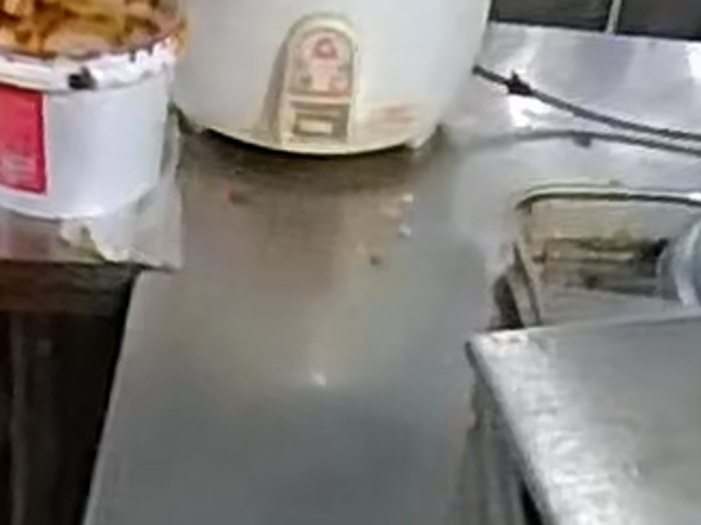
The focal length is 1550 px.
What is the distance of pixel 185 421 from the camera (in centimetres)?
133.0

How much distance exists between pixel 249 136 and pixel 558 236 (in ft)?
0.876

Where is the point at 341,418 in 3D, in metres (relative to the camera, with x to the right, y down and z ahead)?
(-0.008, 0.131, 1.311)

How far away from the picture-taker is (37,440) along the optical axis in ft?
4.370

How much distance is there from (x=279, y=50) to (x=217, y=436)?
0.339m

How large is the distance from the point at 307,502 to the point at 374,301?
186 mm

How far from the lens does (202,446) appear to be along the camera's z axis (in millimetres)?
1333

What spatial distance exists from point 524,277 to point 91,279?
1.113ft

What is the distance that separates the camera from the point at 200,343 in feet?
4.340

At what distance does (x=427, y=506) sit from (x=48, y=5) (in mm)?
522

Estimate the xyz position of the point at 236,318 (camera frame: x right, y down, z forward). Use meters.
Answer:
(-0.096, 0.047, 1.313)

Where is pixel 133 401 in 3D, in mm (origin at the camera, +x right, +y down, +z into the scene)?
(-185, 118, 1324)

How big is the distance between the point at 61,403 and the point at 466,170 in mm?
414

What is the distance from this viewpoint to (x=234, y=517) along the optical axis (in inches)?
53.15

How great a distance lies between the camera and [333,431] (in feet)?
4.307

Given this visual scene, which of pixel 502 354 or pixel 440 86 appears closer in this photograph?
pixel 502 354

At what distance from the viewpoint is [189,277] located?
130.9 cm

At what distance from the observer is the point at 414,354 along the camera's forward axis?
128.7cm

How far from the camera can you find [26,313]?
1235mm

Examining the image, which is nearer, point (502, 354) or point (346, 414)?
point (502, 354)
